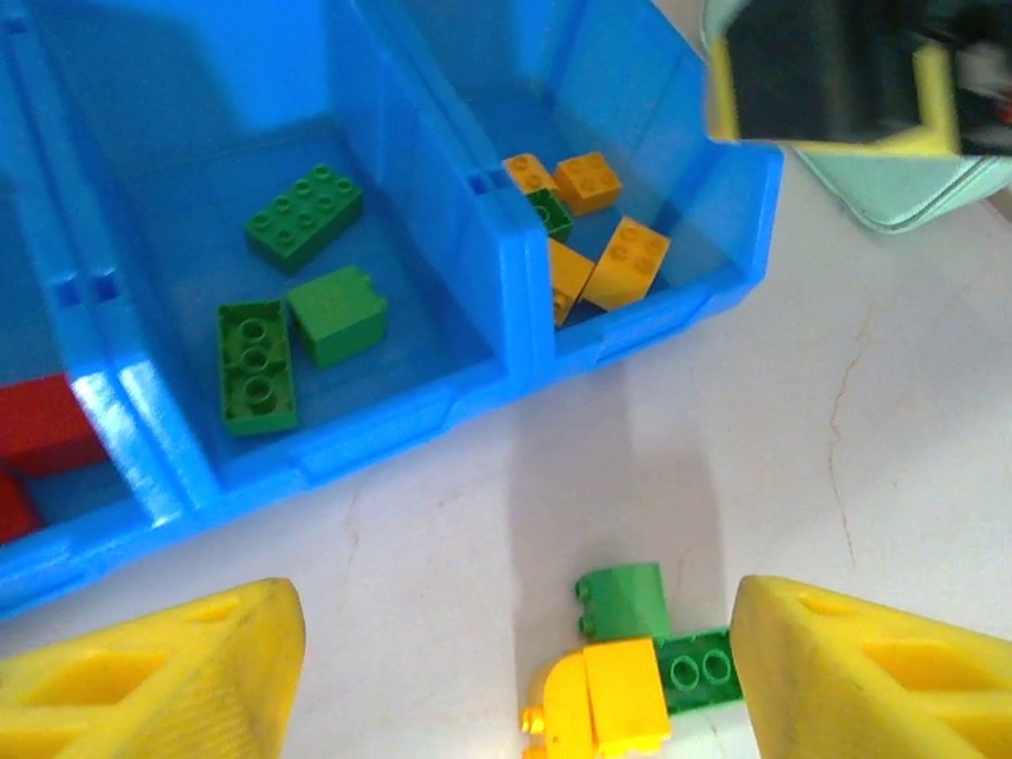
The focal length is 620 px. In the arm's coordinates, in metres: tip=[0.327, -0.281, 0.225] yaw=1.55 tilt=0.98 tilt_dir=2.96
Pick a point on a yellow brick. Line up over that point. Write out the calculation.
Yellow brick: pixel (626, 269)
Spot straight below the gripper: (415, 685)
Offset right in the image ≈ 0.100 m
Offset up in the image ≈ 0.204 m
Image right, in the arm's axes = (cos(yaw), sin(yaw)) = (cos(1.55), sin(1.55)) = (0.021, 1.000)
Image up, in the arm's axes = (-sin(yaw), cos(yaw)) = (-1.000, 0.021)
Move = offset right × image right + offset up × image up = 0.100 × (0.021, 1.000) + 0.204 × (-1.000, 0.021) = (-0.202, 0.104) m
New position = tip + move = (0.327, -0.281) + (-0.202, 0.104) = (0.125, -0.177) m
Length of the move = √((-0.202)² + 0.104²) = 0.227 m
Lined up to begin with (within 0.02 m)? 0.227 ≥ 0.02, so no
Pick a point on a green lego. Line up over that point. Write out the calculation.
Green lego: pixel (321, 204)
Spot straight below the gripper: (415, 685)
Offset right in the image ≈ -0.069 m
Offset up in the image ≈ 0.239 m
Image right, in the arm's axes = (cos(yaw), sin(yaw)) = (cos(1.55), sin(1.55)) = (0.021, 1.000)
Image up, in the arm's axes = (-sin(yaw), cos(yaw)) = (-1.000, 0.021)
Move = offset right × image right + offset up × image up = -0.069 × (0.021, 1.000) + 0.239 × (-1.000, 0.021) = (-0.240, -0.064) m
New position = tip + move = (0.327, -0.281) + (-0.240, -0.064) = (0.087, -0.345) m
Length of the move = √((-0.240)² + (-0.064)²) = 0.248 m
Lined up to begin with (within 0.02 m)? 0.248 ≥ 0.02, so no
